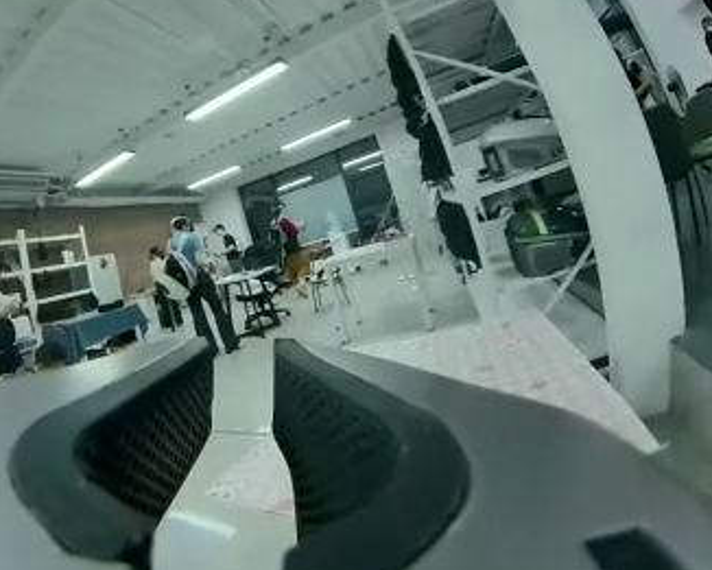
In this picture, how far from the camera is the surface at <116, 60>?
about 184 cm
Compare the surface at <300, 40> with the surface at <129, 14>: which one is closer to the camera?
the surface at <129, 14>
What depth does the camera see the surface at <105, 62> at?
about 179 cm
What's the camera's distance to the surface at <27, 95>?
about 161 cm
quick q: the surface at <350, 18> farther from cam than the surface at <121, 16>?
yes
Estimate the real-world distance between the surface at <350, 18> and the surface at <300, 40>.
about 55 cm
